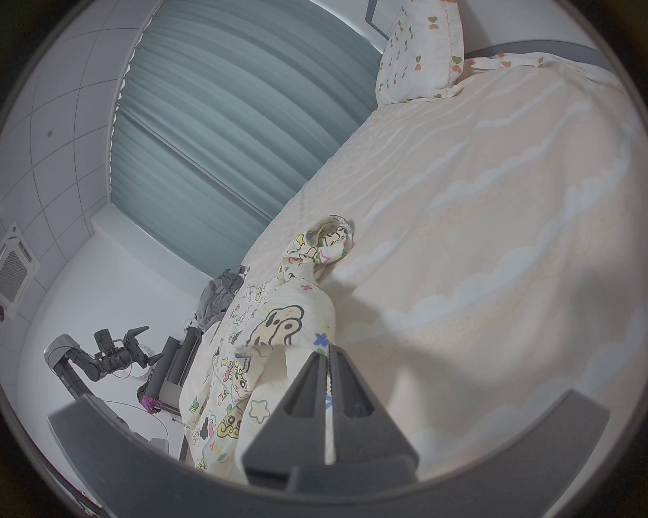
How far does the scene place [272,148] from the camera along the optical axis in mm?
1247

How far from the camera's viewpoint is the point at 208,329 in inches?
27.11

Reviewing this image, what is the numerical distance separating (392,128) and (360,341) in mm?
481

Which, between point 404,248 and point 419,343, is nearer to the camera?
point 419,343

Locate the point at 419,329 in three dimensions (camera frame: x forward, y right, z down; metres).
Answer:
(0.088, 0.054, 0.040)

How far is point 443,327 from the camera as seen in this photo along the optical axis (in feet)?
0.252

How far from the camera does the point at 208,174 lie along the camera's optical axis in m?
1.391

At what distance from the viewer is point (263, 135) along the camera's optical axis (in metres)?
1.170

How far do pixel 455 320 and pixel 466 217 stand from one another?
7.6 cm

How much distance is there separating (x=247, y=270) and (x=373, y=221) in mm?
822

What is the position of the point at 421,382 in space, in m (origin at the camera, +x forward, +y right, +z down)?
(0.069, 0.049, 0.062)

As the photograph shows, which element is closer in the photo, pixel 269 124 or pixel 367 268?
pixel 367 268

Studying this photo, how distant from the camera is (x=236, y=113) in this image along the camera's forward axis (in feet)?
3.397

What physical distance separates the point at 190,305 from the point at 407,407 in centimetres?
310.4

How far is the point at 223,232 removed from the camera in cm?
187.8

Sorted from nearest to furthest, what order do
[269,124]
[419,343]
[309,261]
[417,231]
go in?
[419,343], [417,231], [309,261], [269,124]

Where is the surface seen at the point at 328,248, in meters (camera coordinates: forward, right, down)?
(0.216, 0.006, -0.013)

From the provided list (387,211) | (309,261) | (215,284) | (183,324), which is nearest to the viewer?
(387,211)

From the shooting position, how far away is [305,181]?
142.9 centimetres

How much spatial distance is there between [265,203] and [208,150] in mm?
748

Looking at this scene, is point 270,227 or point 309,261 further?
point 270,227

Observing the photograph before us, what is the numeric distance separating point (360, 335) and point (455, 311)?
6.8 centimetres

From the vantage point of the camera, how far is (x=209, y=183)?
1465mm
